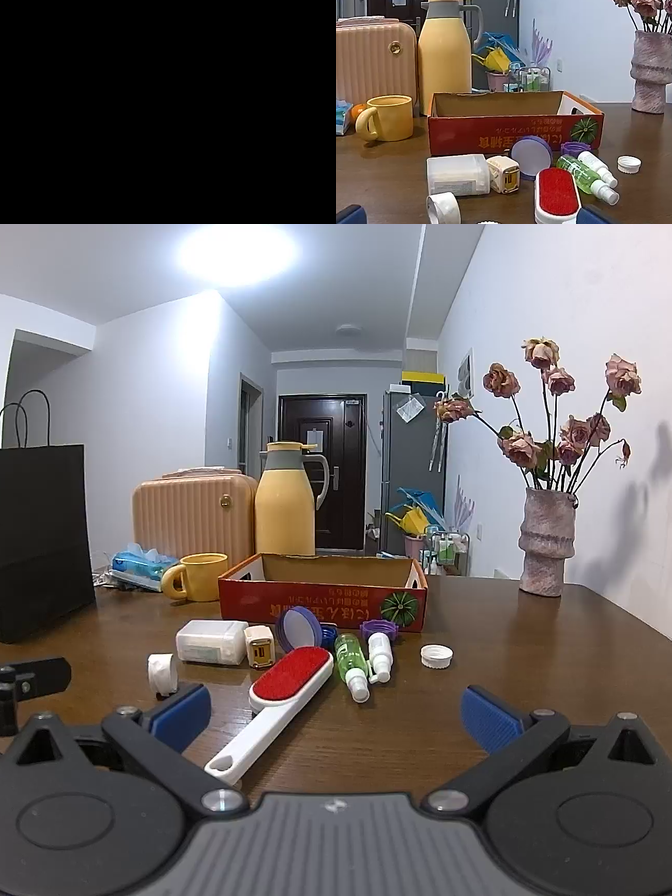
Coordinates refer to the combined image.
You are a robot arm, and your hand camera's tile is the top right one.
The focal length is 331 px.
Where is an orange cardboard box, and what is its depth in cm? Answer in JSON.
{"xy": [496, 133], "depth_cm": 57.8}
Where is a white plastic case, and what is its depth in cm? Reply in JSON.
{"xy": [458, 175], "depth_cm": 43.2}
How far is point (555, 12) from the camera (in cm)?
225.2
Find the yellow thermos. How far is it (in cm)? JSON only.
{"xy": [445, 57], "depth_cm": 79.5}
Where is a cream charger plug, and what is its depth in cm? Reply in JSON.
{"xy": [503, 180], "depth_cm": 44.4}
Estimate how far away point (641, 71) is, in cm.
86.1
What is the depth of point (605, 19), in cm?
152.6
